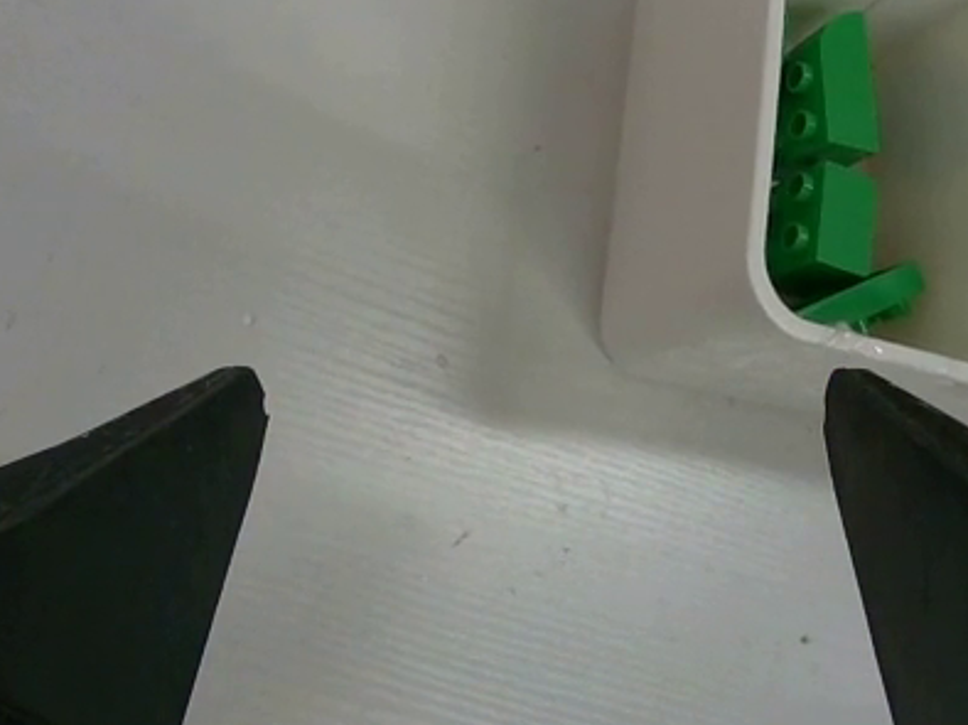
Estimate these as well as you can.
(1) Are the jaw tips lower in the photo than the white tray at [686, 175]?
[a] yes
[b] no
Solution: a
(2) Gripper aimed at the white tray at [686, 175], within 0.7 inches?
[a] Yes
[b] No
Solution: b
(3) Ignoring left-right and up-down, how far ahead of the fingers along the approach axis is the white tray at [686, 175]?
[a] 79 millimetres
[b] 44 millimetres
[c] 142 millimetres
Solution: a
